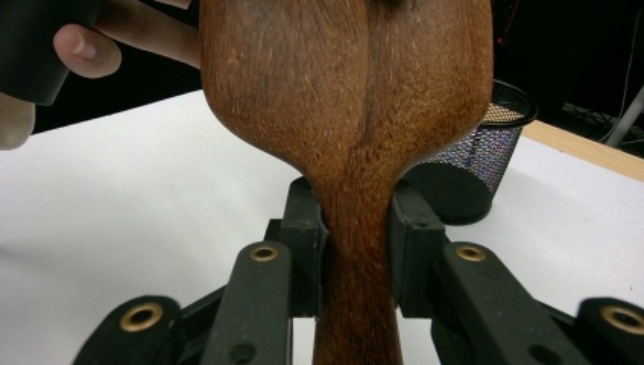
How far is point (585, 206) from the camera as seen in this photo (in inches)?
11.63

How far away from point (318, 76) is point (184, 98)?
1.417ft

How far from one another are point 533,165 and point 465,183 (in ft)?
0.482

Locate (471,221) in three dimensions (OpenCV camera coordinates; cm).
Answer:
(12.6, 3.3, 27.6)

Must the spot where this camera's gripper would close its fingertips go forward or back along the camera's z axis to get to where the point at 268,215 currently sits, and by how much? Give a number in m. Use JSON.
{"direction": "forward", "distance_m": 0.173}

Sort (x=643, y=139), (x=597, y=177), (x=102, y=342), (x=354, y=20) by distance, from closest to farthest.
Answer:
(x=102, y=342), (x=354, y=20), (x=597, y=177), (x=643, y=139)

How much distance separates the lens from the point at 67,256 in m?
0.250

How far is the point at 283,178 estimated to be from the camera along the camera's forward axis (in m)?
0.325

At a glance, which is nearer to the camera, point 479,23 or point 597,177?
point 479,23

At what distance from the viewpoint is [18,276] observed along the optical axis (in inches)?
9.28

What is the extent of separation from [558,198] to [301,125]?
313mm

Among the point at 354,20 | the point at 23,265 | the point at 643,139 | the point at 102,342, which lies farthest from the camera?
the point at 643,139

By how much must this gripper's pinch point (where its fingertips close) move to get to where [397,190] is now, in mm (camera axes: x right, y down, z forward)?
(12, -4, -21)

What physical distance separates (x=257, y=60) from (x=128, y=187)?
11.25 inches

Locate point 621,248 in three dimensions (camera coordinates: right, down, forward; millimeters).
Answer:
(236, 52, 258)

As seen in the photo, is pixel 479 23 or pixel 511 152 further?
pixel 511 152

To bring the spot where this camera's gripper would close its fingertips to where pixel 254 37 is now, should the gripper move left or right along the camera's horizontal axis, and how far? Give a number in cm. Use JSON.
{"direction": "left", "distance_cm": 2.6}

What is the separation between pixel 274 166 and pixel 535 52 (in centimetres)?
172.3

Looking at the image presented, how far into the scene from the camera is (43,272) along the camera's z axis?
0.238 meters

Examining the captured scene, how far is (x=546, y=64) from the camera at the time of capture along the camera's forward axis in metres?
1.503

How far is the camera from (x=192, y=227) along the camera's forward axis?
0.899ft

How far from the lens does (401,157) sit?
3.38 inches

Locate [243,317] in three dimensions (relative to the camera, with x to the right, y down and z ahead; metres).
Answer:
(-0.012, 0.021, 0.052)

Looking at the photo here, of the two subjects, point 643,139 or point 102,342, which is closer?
point 102,342

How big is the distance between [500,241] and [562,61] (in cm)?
157.2

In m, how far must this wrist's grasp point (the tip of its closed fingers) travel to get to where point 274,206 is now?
0.190

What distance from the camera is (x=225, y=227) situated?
0.274m
